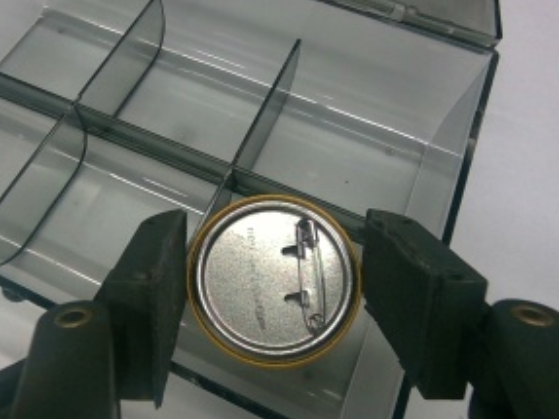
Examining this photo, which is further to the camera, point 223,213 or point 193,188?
point 193,188

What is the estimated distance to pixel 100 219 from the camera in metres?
0.147

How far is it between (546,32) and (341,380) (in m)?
0.188

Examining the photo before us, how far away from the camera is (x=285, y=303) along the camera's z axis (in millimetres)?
94

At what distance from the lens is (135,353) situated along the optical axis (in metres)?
0.067

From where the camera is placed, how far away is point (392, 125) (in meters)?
0.176

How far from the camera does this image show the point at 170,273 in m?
0.078

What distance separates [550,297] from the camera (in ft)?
0.505

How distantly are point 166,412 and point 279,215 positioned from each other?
0.241 ft

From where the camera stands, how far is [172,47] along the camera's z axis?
18.2 cm

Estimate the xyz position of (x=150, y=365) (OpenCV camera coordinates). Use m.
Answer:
(-0.021, 0.026, 0.068)

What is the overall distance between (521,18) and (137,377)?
0.233m

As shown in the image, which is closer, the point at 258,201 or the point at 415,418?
the point at 258,201

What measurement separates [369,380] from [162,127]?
11.7 centimetres

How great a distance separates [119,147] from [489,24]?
137 millimetres

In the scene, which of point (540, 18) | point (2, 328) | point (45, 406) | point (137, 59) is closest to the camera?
point (45, 406)

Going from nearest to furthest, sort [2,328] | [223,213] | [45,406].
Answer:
[45,406] < [223,213] < [2,328]

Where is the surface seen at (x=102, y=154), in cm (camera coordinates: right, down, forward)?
(-6.8, -2.1, 15.7)

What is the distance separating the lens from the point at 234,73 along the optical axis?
0.590 feet

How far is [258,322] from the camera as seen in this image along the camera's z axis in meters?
0.092

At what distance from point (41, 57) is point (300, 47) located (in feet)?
0.366

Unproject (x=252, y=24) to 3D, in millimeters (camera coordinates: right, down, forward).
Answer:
(-12, -78, 178)

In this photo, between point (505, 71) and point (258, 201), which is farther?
point (505, 71)
